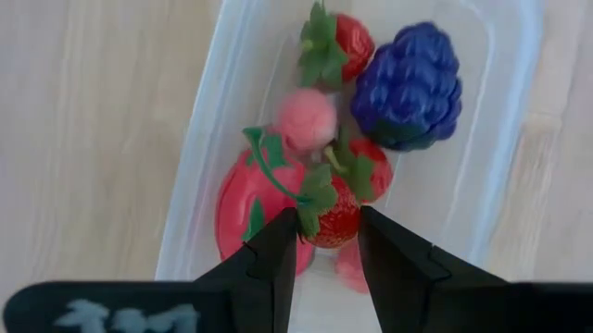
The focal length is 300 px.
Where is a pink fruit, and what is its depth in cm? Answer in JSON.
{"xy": [308, 118], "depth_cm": 13.2}
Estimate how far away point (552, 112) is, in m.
0.18
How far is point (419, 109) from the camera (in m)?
0.12
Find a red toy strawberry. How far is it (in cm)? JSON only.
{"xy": [338, 44], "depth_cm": 13.4}
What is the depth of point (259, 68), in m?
0.16
